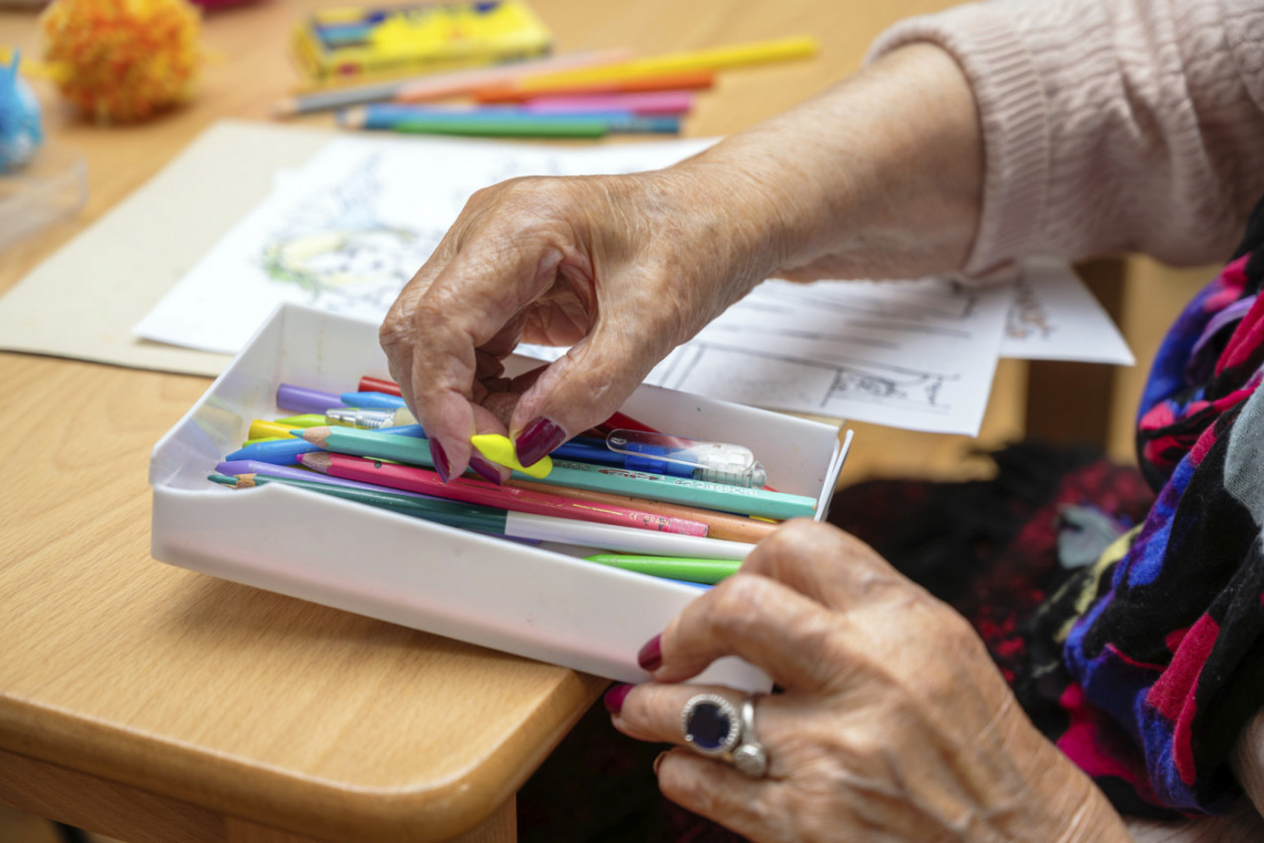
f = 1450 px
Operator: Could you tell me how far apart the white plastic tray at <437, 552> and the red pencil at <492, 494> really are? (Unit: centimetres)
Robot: 3.6
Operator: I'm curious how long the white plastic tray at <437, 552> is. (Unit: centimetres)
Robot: 20.3
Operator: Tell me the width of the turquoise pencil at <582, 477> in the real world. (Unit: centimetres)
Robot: 0.7
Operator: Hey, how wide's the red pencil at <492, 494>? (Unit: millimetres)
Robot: 7
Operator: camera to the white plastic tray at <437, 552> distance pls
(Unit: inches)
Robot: 16.7
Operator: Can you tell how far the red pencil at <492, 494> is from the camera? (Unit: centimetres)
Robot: 45.4
